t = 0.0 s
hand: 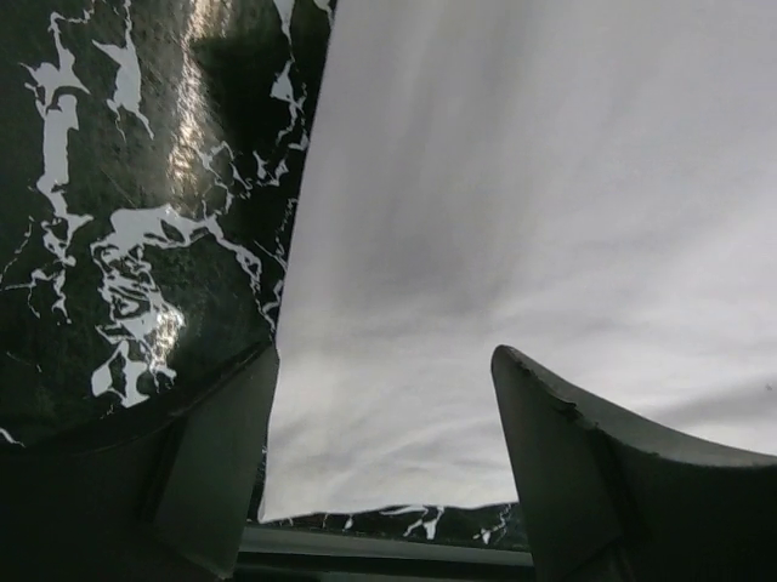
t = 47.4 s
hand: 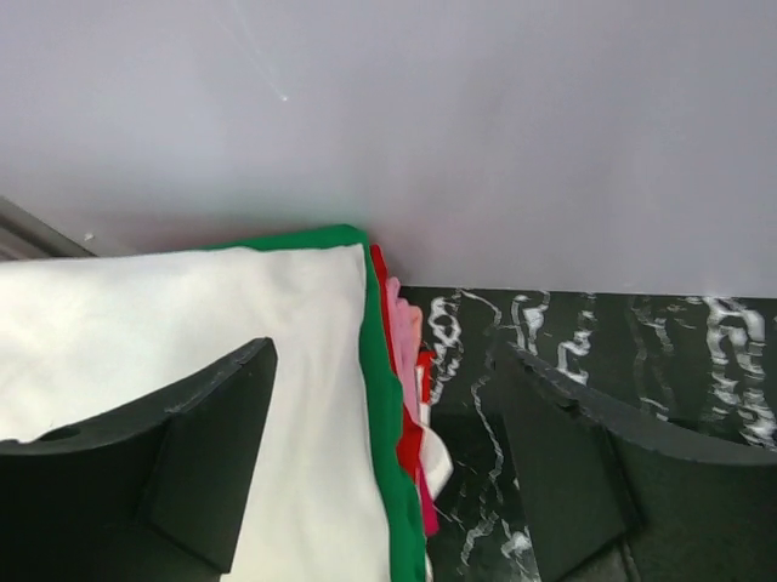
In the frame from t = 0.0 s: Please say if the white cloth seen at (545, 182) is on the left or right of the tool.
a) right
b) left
a)

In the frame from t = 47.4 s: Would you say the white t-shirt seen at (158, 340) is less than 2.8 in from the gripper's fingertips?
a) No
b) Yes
a)

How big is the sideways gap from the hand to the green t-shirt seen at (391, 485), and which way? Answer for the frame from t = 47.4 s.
Right by 0.1 in.

